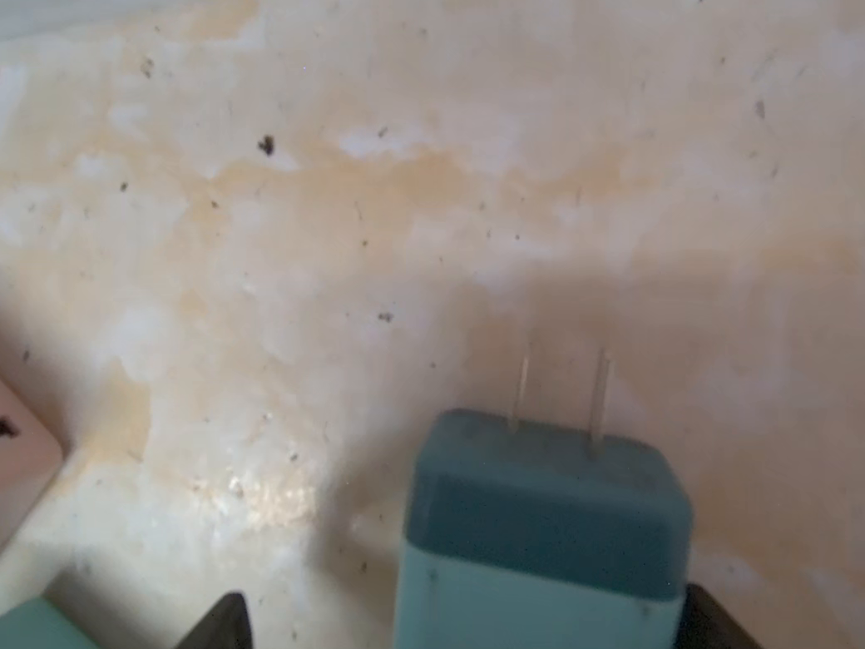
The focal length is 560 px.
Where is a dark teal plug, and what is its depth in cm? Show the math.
Pixel: (537, 599)
Edge pixels: (399, 572), (677, 629)
Size in the image = sqrt((677 - 399)^2 + (629 - 572)^2) = 284 px
True size: about 4.0 cm
Depth = focal length * true size / size in the image = 560 * 4.0 / 284 = 7.9 cm
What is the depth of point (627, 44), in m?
0.097
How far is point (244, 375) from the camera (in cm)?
11.2
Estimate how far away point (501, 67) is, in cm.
10.0
